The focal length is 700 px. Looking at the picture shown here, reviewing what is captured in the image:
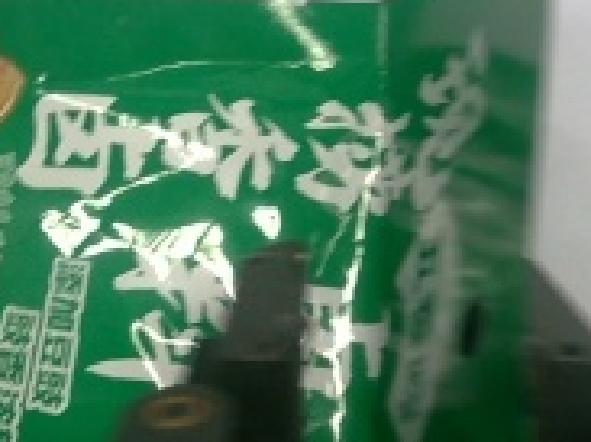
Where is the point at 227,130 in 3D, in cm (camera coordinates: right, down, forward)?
(-1.3, -1.7, 13.6)

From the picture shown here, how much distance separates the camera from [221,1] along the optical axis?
14.9 cm

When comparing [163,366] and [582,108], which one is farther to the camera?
[582,108]

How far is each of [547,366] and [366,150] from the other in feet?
0.236

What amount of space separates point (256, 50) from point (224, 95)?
0.49 inches

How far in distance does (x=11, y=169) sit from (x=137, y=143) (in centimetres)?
2.4

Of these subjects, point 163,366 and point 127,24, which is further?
point 127,24

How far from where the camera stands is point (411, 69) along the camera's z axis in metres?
0.114

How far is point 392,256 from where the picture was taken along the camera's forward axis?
10.8 cm

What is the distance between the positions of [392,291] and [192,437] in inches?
1.71

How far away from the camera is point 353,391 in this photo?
4.22 inches

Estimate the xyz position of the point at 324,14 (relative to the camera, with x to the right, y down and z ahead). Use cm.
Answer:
(0.6, -4.2, 14.7)

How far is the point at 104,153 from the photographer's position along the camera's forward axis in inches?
5.34

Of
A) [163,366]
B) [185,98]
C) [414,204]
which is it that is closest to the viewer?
[414,204]

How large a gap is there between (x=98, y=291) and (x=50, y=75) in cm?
4.7

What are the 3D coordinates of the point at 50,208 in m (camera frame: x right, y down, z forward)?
(-0.045, -0.002, 0.132)

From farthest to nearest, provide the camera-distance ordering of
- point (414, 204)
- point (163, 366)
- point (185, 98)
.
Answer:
point (185, 98) > point (163, 366) > point (414, 204)

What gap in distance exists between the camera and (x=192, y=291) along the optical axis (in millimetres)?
124

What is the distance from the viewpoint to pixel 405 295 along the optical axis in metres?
0.096

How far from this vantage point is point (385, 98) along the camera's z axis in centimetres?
13.9

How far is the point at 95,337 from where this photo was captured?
122mm

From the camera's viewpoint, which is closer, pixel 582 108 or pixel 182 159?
pixel 182 159

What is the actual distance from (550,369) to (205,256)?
0.071 metres
